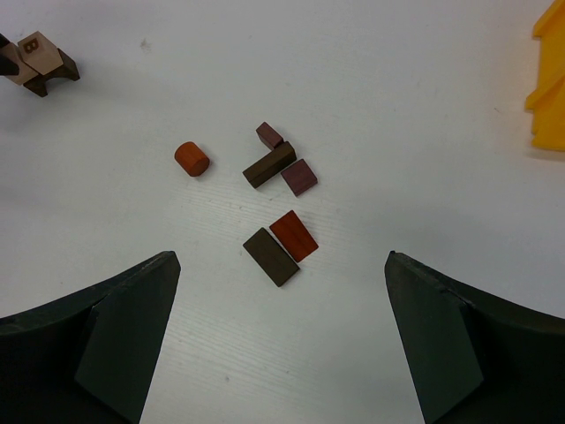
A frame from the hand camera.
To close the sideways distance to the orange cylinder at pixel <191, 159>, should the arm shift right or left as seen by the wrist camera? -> Left
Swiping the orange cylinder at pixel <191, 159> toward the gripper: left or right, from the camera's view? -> Right
